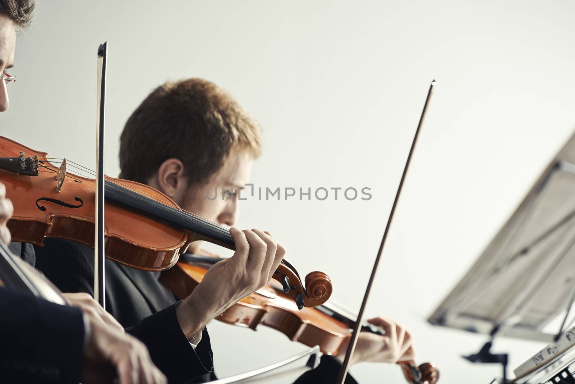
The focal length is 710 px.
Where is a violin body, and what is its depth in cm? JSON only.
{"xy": [265, 310], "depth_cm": 141.2}
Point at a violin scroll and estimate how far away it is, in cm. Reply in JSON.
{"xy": [298, 289], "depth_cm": 123.5}
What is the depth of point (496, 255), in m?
1.683
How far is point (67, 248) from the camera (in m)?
1.278
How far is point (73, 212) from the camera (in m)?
1.105
